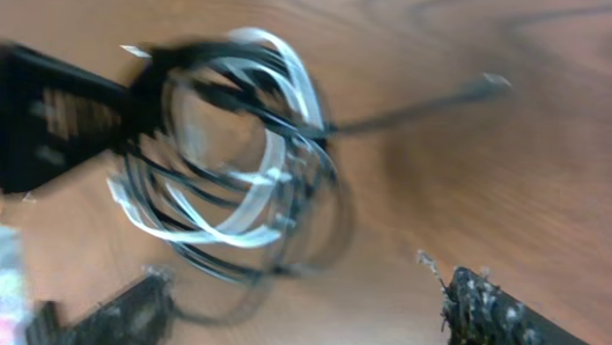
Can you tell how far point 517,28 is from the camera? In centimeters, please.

37.1

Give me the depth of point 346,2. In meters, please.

0.534

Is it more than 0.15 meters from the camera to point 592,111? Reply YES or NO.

YES

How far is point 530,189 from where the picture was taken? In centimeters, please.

30.1

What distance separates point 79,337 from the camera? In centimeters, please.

6.3

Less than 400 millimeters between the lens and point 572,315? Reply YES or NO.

YES

